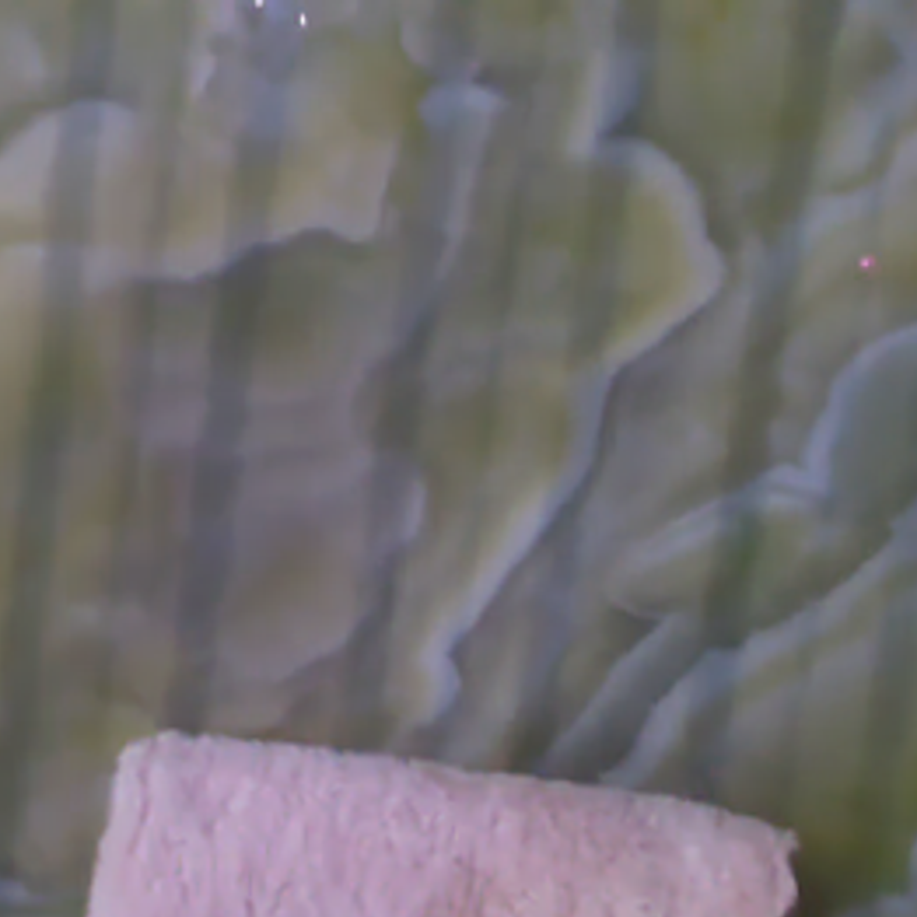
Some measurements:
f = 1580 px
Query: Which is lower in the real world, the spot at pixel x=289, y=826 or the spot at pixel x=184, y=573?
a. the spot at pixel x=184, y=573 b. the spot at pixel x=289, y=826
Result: a
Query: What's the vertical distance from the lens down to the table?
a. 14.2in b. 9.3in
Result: a
